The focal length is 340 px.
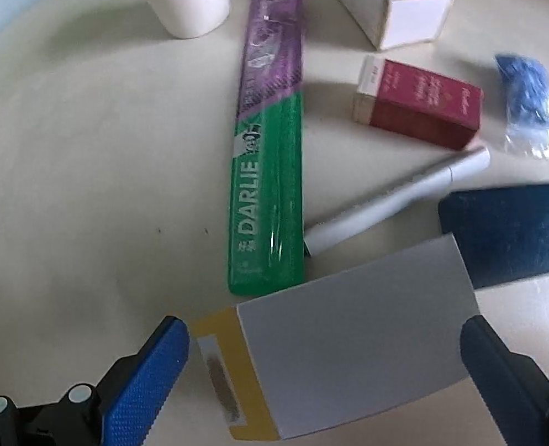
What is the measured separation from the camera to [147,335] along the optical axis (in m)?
0.164

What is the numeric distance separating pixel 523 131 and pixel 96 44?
0.317m

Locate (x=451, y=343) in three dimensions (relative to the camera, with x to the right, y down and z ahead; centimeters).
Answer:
(6.5, 4.5, 11.0)

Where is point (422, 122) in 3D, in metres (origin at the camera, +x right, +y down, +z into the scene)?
(0.072, -0.051, 0.153)

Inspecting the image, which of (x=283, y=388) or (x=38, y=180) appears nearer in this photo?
(x=283, y=388)

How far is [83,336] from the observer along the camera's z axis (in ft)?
0.556

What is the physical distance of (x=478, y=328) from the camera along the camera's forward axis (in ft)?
0.280

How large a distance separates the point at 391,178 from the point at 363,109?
0.039 metres

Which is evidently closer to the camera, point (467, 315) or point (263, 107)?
point (467, 315)

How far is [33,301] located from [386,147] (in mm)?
238

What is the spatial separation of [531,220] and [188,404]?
0.194 meters

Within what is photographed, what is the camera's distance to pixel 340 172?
0.171 metres

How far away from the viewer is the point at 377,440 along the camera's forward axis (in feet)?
0.445

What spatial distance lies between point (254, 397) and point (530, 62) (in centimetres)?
23.9

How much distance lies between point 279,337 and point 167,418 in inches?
3.55

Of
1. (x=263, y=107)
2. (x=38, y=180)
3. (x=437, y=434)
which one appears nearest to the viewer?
(x=437, y=434)

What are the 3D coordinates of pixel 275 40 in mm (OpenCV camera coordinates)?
(-2, -112, 189)

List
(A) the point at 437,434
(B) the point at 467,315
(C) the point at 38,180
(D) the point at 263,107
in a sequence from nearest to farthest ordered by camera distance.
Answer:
(B) the point at 467,315 < (A) the point at 437,434 < (D) the point at 263,107 < (C) the point at 38,180

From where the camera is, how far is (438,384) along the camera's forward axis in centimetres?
10.7

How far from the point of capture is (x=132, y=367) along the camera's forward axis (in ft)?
0.265

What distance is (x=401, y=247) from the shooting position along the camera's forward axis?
6.14 inches

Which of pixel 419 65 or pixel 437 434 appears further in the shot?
pixel 419 65

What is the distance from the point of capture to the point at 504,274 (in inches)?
5.02
